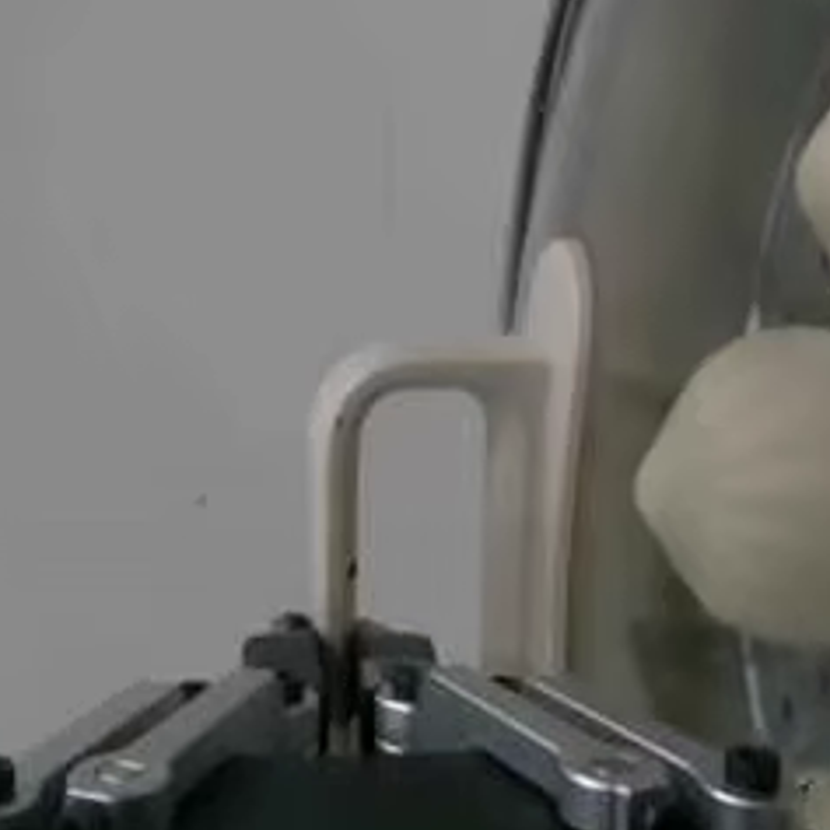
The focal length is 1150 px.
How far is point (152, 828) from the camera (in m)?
0.155
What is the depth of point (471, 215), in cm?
51.1
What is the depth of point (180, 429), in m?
0.525
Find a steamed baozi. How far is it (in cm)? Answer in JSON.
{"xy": [772, 478], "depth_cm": 25.5}
